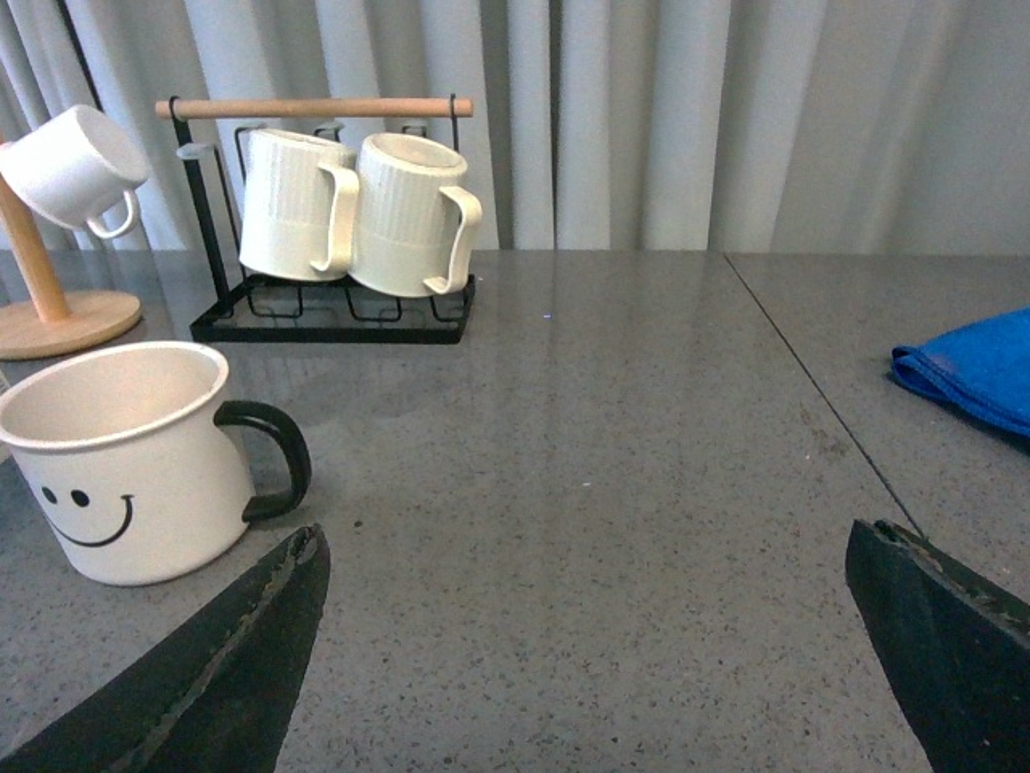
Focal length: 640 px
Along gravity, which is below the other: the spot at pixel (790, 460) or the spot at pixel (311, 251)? The spot at pixel (790, 460) is lower.
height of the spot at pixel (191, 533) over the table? Its height is 1.0 inches.
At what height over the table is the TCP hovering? I'd estimate 5.9 inches.
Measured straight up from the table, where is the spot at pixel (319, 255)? It's 3.0 inches up.
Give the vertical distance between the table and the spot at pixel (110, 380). It's 2.8 inches up.
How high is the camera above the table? The camera is at 8.7 inches.
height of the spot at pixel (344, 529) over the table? It's 0.0 inches up.
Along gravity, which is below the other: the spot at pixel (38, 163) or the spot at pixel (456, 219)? The spot at pixel (456, 219) is lower.
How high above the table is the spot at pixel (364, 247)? Its height is 3.3 inches.
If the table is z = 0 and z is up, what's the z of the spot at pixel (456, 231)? Its height is 3.6 inches.
